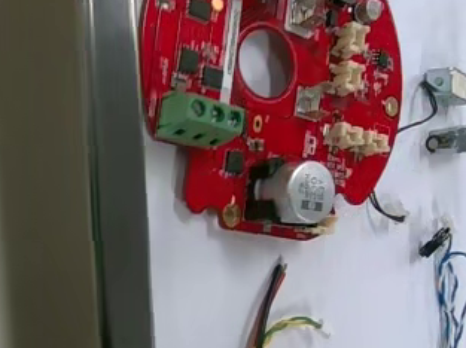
To fit around the green connector, the fingers should spread 0.013 metres.
The longest visible dimension of the green connector is 0.022 metres.
The red circuit board has a depth from the camera of 0.145 metres.
